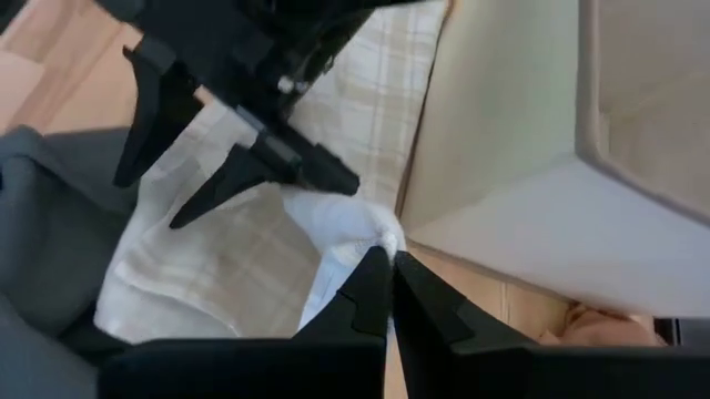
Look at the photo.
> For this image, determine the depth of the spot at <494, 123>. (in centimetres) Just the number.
24.2
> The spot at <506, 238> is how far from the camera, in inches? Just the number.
11.0
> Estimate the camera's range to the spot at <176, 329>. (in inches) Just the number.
8.3
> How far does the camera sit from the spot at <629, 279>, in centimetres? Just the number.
28.5
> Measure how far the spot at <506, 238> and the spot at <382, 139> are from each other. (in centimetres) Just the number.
15.1
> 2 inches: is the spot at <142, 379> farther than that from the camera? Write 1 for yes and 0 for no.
0
